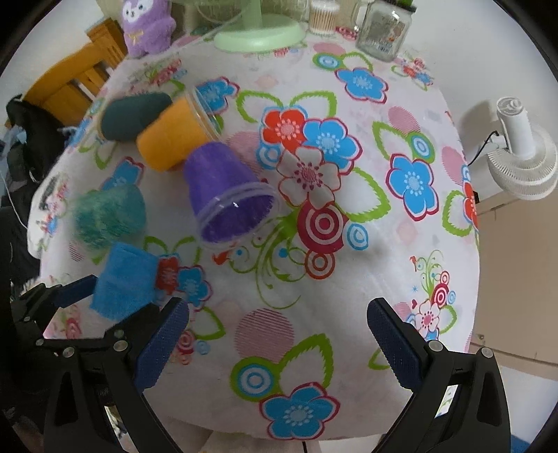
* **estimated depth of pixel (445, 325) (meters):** 0.187
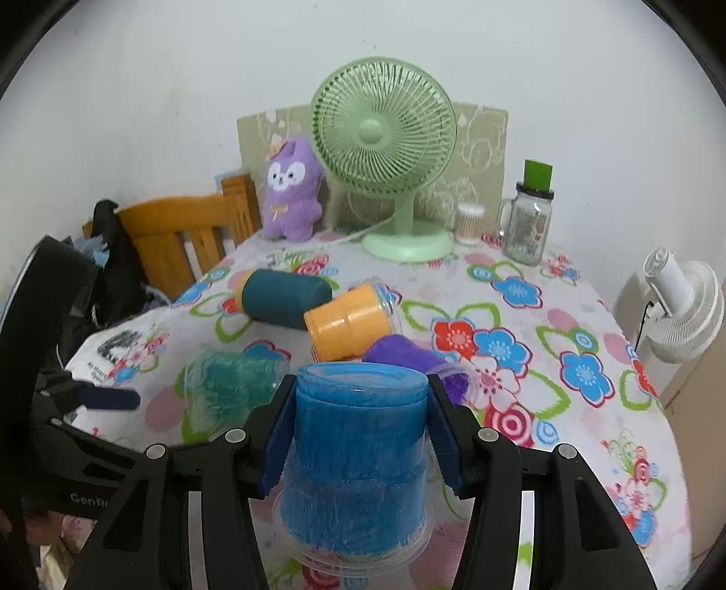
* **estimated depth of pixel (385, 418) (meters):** 0.086
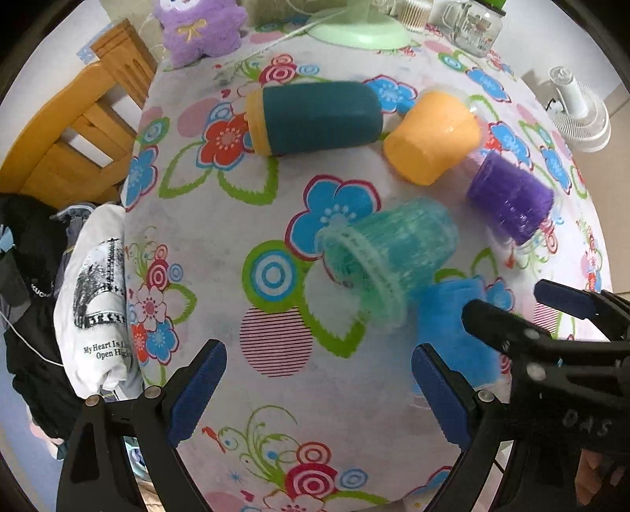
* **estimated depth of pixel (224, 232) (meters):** 0.196
